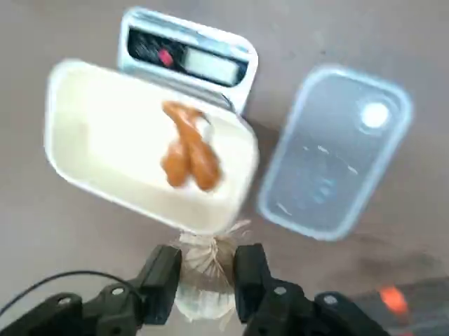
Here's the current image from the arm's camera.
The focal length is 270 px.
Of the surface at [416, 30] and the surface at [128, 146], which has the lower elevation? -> surface at [416, 30]
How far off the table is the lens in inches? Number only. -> 12.2
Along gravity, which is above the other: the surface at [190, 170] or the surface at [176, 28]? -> surface at [190, 170]
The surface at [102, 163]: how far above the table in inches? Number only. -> 2.1
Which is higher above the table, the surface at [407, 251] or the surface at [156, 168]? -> surface at [156, 168]
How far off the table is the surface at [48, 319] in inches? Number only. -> 10.2
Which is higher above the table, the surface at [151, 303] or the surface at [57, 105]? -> surface at [151, 303]
